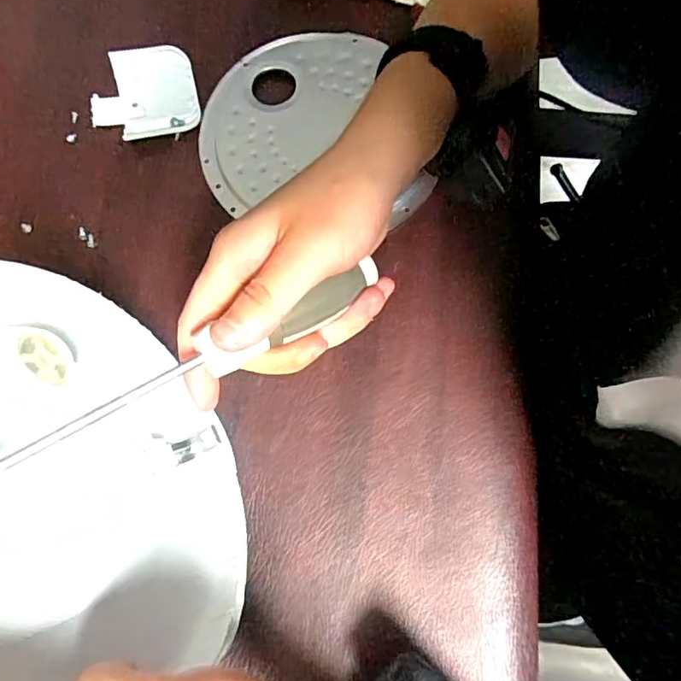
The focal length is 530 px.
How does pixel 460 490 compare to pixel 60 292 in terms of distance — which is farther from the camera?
pixel 460 490

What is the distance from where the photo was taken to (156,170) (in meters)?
0.396

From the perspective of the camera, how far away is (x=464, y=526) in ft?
1.070

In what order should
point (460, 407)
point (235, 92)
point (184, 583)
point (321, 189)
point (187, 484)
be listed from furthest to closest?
point (235, 92), point (460, 407), point (187, 484), point (184, 583), point (321, 189)

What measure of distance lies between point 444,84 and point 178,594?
29.2 centimetres

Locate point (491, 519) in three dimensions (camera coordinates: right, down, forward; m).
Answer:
(0.091, 0.107, 0.326)

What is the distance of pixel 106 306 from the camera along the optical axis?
30.5 cm

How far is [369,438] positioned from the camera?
0.342 metres

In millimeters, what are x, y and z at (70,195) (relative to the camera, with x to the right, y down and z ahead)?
(-201, -109, 391)

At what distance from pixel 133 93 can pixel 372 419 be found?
31.2 cm

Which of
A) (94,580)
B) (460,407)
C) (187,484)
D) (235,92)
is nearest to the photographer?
(94,580)

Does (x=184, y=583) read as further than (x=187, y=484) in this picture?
No

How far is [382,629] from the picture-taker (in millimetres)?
317

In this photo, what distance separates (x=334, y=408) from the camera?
34.7cm

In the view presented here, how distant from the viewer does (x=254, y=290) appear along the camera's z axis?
0.208 metres

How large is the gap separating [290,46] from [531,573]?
0.414 metres

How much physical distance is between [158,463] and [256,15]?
1.465ft

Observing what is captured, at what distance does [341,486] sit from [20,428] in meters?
0.182

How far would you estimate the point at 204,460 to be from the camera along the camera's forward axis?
327 millimetres

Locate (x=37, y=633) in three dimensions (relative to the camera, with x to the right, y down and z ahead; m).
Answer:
(-0.120, 0.115, 0.215)

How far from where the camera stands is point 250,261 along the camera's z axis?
21.8 cm

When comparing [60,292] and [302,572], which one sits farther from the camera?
[302,572]

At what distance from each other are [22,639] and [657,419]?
27.1 cm
